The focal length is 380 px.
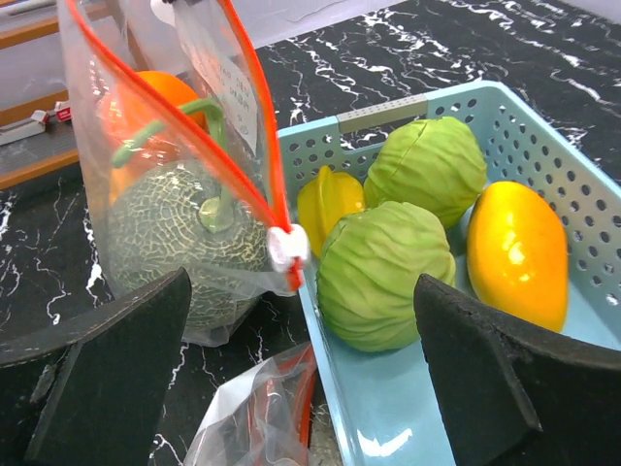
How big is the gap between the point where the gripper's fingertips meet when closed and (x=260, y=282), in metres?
0.08

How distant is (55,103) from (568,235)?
2.146 ft

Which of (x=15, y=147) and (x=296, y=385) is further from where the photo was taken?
(x=15, y=147)

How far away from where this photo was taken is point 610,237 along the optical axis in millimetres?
243

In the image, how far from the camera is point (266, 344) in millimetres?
295

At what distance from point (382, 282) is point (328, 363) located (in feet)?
0.17

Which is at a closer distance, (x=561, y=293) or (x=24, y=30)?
(x=561, y=293)

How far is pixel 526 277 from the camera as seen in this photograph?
243mm

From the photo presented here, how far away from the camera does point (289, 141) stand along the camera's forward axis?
1.054 ft

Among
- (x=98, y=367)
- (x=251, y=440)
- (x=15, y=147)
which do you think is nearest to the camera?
(x=98, y=367)

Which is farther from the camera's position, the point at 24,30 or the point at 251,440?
the point at 24,30

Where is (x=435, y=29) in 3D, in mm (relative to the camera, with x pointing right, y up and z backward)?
(201, 314, -574)

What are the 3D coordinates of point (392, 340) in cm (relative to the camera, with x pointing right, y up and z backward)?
(5.5, -6.4, -23.3)

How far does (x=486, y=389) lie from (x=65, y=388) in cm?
9.2

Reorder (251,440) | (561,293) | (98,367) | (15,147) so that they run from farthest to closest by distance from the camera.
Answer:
(15,147) → (561,293) → (251,440) → (98,367)

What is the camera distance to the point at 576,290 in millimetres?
278

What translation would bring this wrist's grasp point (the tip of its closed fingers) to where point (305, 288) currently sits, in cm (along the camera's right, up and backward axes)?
(0.3, -1.2, -7.3)

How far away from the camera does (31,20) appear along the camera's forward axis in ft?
1.25

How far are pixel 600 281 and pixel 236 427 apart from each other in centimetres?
26.1

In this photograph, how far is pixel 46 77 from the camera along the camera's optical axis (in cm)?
55.9

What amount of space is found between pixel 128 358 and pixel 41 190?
460 mm

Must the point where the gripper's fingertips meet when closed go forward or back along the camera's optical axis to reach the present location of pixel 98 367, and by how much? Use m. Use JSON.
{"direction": "back", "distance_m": 0.063}

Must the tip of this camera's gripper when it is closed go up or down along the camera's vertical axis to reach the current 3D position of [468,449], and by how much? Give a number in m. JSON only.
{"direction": "down", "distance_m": 0.038}

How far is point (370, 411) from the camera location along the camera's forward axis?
25.0cm

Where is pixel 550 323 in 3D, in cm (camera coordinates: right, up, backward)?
(15.6, -5.5, -23.7)

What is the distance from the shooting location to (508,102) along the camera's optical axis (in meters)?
0.31

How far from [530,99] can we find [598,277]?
26.3 centimetres
